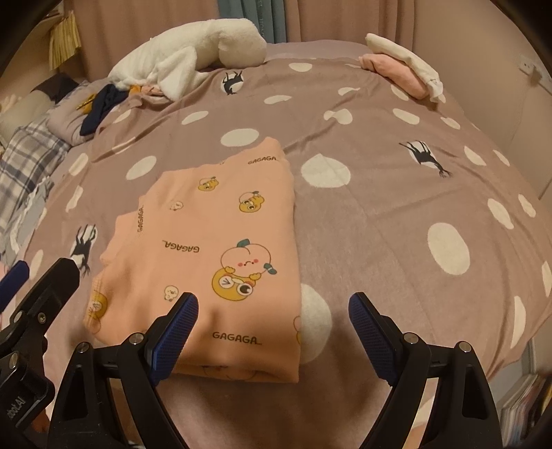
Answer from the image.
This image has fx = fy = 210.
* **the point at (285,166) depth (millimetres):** 215
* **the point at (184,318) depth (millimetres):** 93
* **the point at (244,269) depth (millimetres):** 155
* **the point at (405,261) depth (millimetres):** 176
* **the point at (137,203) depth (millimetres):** 255
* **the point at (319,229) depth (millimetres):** 203
